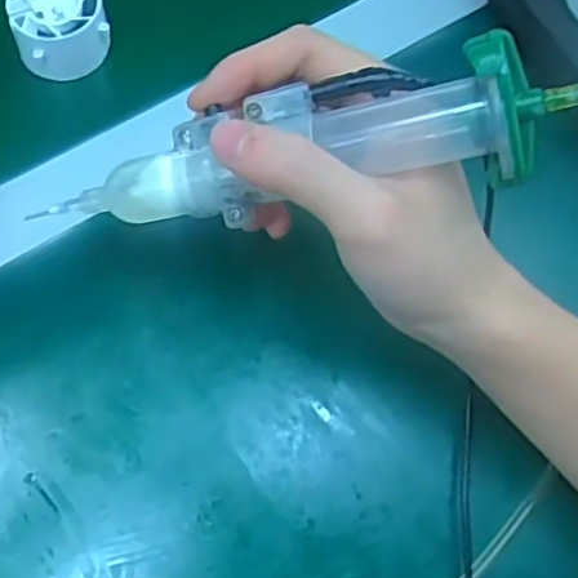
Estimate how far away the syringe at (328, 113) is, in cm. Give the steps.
Edges: (38, 218), (538, 90)
Physical span ~ 18.6 cm
Span in the image = sqrt((538 - 38)**2 + (218 - 90)**2) = 516 px
Focal length ~ 750 px
Depth = focal length * physical span / span in the image = 750 * 18.6 / 516 = 27.0 cm
